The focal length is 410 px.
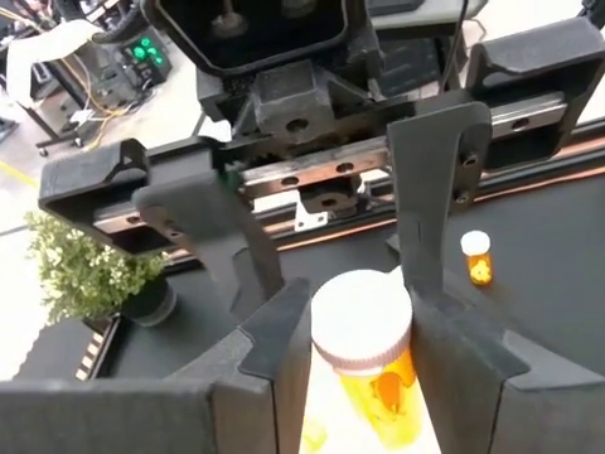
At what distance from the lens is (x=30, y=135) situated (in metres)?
4.321

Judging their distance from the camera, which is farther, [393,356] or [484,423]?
[393,356]

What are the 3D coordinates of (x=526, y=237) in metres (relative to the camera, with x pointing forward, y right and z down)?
(0.447, 0.253, 0.012)

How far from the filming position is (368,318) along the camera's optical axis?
94 mm

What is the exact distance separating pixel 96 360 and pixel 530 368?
0.633 metres

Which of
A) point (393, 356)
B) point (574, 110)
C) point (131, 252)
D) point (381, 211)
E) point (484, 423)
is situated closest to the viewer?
point (484, 423)

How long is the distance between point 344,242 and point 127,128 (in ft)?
12.290

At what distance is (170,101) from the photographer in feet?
12.479

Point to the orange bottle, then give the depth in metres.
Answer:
(367, 347), 0.089 metres

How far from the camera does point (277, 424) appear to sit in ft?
0.202

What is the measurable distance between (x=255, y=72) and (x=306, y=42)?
0.019m

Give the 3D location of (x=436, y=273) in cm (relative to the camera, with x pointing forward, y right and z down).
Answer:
(11.2, 3.8, 1.3)

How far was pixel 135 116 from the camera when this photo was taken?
3.925 metres

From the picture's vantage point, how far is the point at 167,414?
3.6 centimetres

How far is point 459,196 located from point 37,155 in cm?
467.8

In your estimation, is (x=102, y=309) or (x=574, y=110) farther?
(x=102, y=309)

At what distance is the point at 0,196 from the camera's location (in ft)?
13.128

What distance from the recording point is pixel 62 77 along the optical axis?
4.060 m
